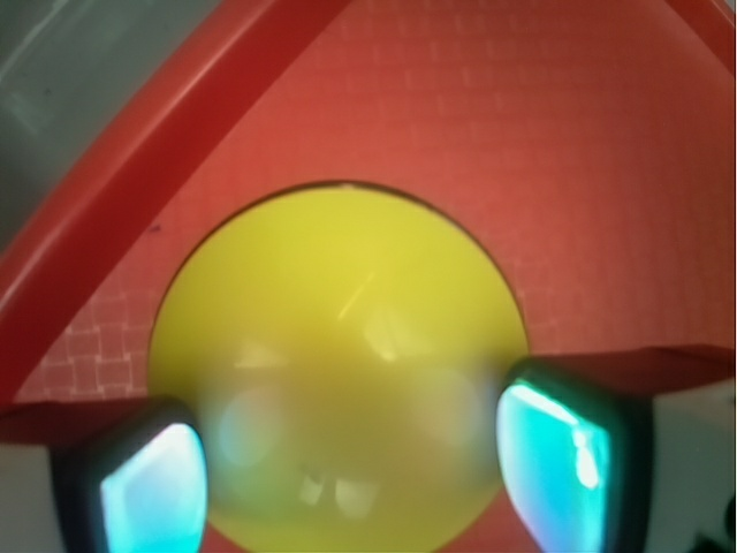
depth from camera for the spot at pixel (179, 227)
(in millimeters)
Approx. 101 mm.
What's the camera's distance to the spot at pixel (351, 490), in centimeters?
Approx. 6.7 cm.
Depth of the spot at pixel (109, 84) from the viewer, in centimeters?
Approx. 10.6 cm.
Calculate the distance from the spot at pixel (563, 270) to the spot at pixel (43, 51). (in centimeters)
Approx. 17.1 cm.
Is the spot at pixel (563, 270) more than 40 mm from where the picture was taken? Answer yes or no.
Yes.
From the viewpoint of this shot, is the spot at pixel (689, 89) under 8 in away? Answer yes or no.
Yes.
